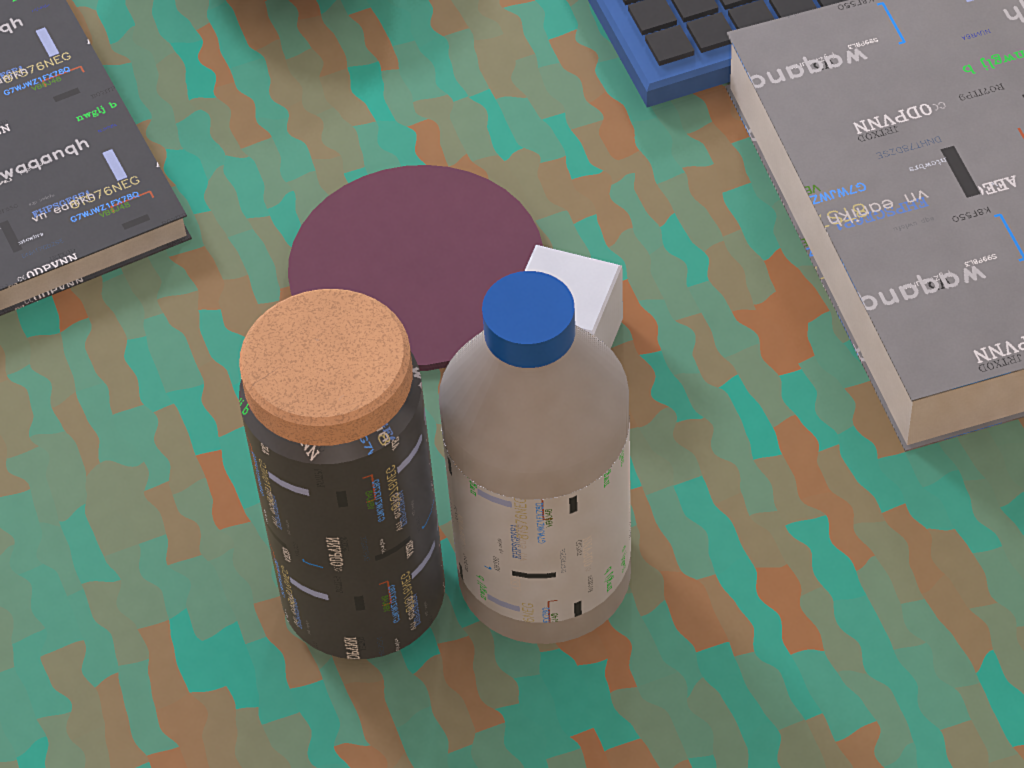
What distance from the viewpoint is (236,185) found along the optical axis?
3.666 feet

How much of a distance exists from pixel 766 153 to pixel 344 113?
0.179 m

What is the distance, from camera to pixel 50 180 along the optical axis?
1.103 metres

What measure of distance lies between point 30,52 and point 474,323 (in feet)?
0.779

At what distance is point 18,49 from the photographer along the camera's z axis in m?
1.147

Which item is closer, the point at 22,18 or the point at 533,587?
the point at 533,587

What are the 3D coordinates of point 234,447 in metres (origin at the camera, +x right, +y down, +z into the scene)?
(-0.107, 0.024, 1.039)

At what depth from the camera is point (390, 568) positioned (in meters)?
0.932

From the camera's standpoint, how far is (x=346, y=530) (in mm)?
905

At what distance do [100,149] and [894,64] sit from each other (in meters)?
0.327

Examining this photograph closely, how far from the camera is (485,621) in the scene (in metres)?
0.985

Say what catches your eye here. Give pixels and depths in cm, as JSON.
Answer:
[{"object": "bottle", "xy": [538, 466], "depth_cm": 89.1}, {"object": "jar", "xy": [343, 471], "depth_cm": 87.8}]

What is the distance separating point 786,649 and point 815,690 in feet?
0.064

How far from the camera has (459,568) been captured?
980mm

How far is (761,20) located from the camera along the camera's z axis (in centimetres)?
113.7

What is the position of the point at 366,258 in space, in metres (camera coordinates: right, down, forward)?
(-0.059, -0.051, 1.086)

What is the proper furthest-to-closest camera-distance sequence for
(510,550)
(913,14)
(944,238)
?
(913,14) > (944,238) > (510,550)

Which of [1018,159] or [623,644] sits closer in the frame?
[623,644]
